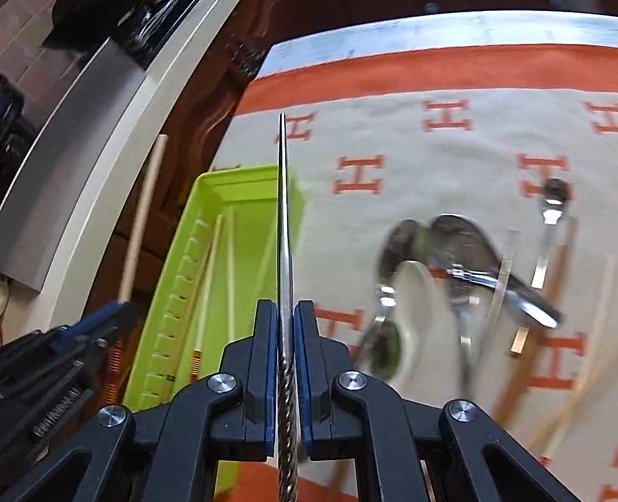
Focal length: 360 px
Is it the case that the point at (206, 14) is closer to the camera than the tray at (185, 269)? no
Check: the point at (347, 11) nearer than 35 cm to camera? no
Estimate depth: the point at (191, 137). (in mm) 504 mm
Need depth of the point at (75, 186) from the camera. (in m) 0.370 m
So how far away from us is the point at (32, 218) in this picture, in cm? 31.9 cm
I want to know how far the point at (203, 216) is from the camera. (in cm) 36.5 cm
